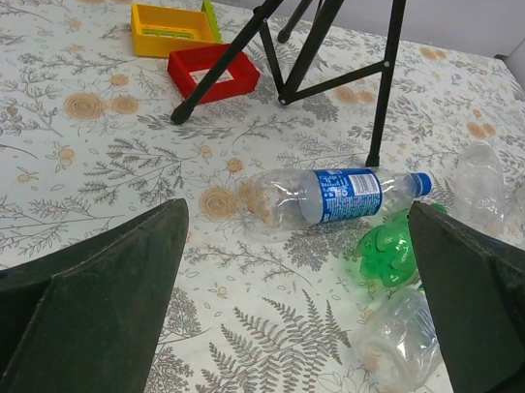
the labelled bottle at (292, 199) width estimate: 2.1 inches
the labelled bottle at (292, 199) ↔ the blue cap at (422, 180) distance: 7.0 inches
